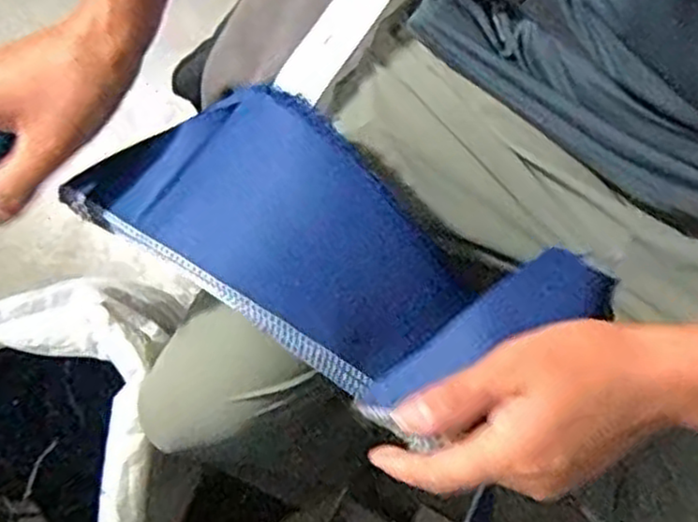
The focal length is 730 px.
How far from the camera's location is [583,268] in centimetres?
40.2

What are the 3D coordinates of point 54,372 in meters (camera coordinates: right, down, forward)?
(-0.244, 0.093, 0.643)

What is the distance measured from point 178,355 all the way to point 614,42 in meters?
0.362

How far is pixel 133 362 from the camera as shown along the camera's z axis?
568mm

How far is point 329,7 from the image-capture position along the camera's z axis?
63.1 cm

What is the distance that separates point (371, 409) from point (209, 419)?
0.523 ft

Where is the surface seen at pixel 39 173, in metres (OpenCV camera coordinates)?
(-0.173, -0.050, 0.429)

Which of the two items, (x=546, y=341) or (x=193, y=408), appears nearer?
(x=546, y=341)

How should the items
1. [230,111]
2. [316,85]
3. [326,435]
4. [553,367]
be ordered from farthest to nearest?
[326,435]
[316,85]
[230,111]
[553,367]

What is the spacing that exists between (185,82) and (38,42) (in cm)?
31.4

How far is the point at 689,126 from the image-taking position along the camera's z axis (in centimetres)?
39.2

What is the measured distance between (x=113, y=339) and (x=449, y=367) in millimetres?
282

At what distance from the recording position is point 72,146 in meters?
0.433

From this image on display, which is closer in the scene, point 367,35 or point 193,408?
point 193,408

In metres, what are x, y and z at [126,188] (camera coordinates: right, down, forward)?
(-0.133, -0.044, 0.454)

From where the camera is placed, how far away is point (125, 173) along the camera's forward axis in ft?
1.513

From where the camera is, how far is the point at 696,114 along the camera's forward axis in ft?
1.238

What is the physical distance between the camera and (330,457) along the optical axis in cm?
102.9

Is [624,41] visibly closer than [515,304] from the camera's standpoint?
Yes

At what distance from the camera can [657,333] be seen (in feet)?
1.173

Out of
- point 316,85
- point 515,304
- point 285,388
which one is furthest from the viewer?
point 316,85

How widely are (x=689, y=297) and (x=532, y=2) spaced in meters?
0.215

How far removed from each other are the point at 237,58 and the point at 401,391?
37.2cm
